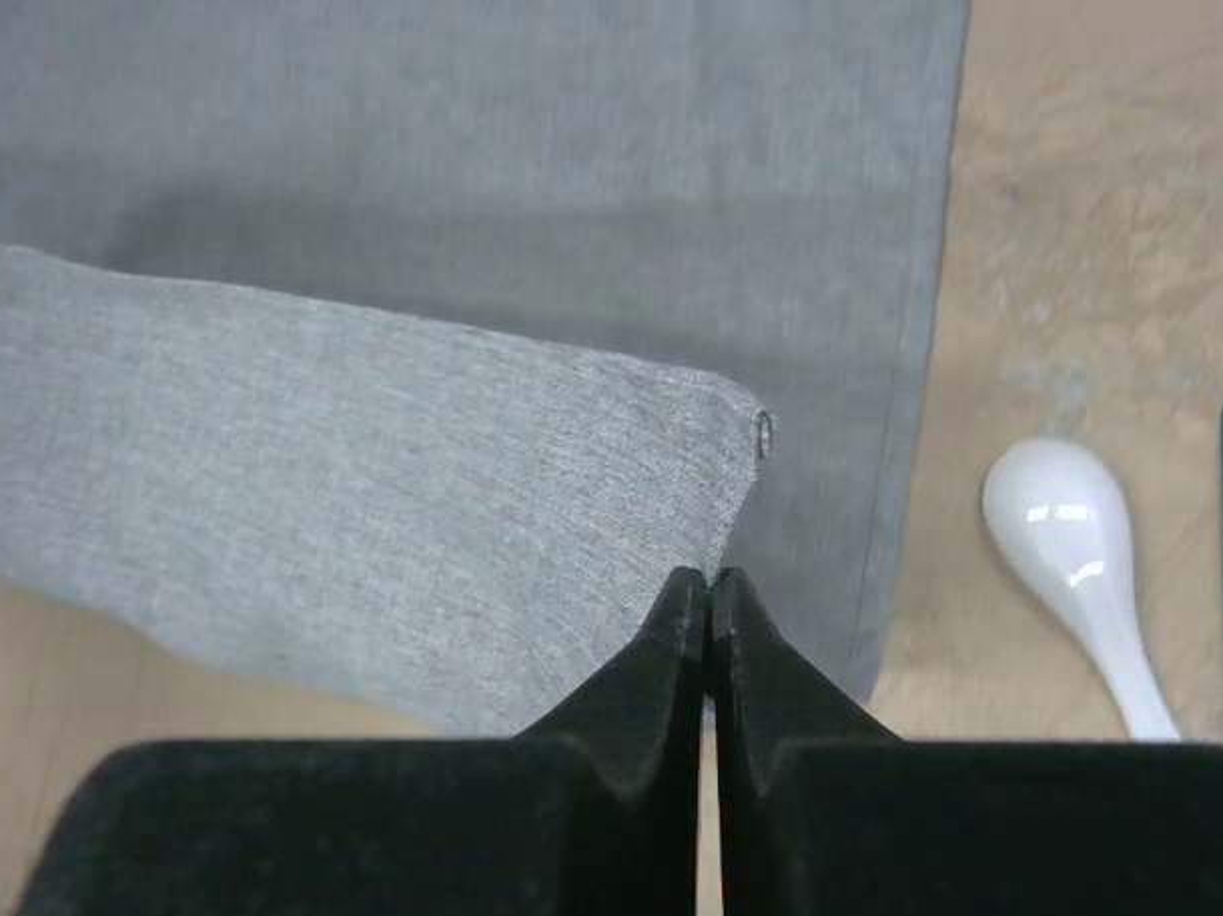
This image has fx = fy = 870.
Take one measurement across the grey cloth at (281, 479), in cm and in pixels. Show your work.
Real span ≈ 11.1 cm
Endpoints: (246, 673), (315, 300)
Apparent span = √((315 - 246)² + (673 - 300)²) = 379 px
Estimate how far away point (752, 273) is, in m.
0.310
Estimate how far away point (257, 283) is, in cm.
35.1
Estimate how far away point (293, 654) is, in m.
0.240
